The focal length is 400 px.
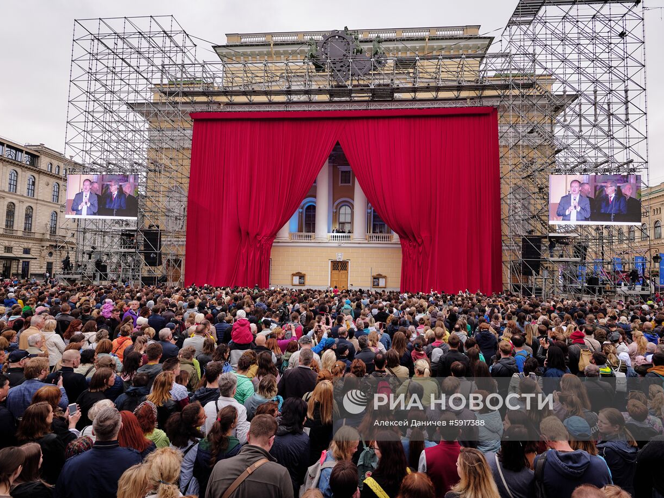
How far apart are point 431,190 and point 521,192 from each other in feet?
16.1

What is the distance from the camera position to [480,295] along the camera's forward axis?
1613 centimetres

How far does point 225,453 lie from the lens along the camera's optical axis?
10.1 feet

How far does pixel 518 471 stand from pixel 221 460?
205 centimetres

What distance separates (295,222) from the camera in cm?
3082

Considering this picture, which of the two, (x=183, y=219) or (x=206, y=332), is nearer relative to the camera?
(x=206, y=332)

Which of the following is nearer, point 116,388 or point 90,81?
point 116,388

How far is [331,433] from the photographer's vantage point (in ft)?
12.0

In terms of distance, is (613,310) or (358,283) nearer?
(613,310)

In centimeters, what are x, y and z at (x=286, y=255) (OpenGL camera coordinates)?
(-296, -41, -2602)

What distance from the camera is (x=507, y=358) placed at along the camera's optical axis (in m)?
5.21

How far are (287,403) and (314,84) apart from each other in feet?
92.2

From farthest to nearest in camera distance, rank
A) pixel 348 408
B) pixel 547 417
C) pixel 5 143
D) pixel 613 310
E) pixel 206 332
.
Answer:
pixel 5 143, pixel 613 310, pixel 206 332, pixel 348 408, pixel 547 417

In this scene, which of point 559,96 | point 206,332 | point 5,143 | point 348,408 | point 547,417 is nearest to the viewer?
point 547,417

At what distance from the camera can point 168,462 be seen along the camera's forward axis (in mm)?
2361

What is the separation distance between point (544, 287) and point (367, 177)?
36.8ft

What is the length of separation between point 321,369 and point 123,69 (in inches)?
1060

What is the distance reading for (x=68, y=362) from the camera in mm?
4482

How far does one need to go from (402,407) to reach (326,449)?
94 centimetres

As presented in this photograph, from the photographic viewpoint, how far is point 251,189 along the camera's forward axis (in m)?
24.4

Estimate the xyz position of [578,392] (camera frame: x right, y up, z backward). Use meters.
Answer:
(2.42, -1.40, -3.90)

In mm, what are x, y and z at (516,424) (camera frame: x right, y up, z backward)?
(1359, -1289, -2925)

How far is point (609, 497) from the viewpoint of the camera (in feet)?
6.91
